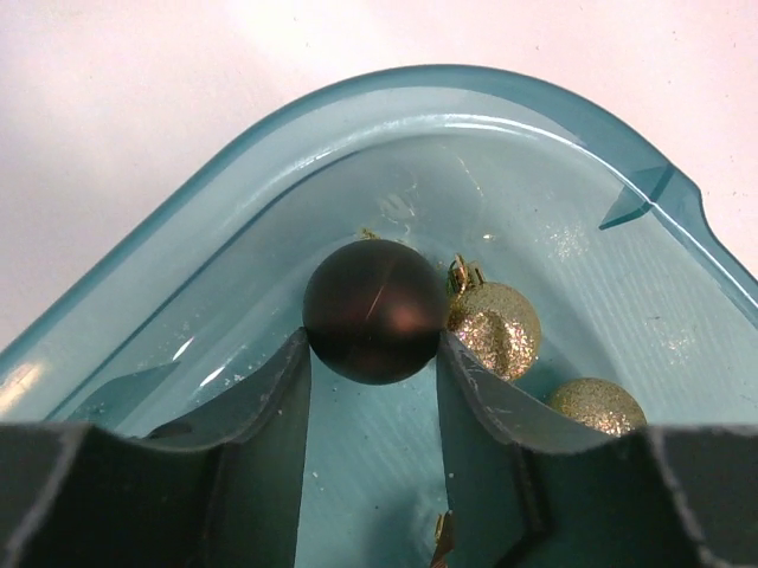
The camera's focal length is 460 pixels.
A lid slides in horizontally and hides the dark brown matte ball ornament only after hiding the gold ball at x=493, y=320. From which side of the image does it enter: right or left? Right.
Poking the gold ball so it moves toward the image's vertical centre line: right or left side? Right.
